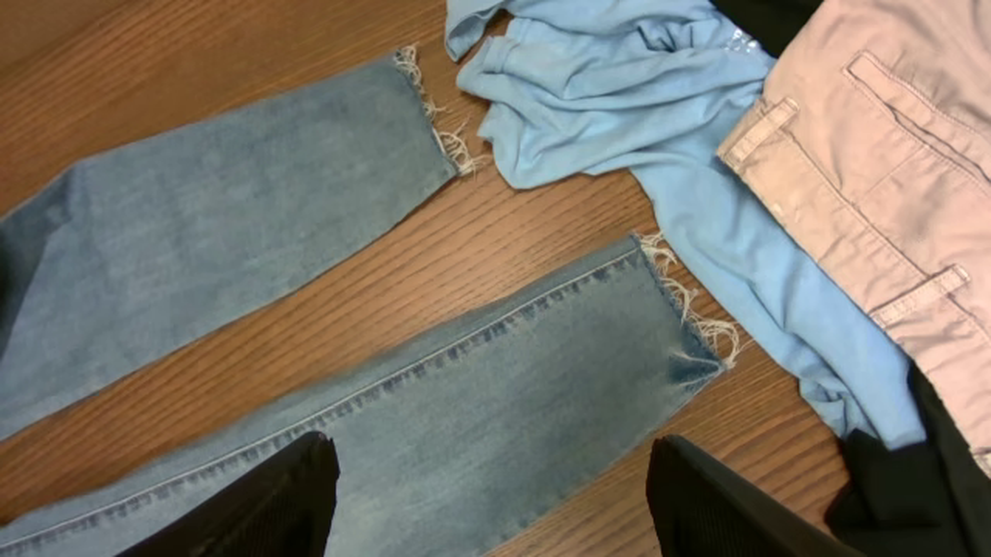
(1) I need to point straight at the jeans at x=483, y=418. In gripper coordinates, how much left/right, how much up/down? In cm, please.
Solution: Left 0.6 cm and down 17.1 cm.
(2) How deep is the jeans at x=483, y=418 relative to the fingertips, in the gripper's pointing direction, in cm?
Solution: About 21.3 cm.
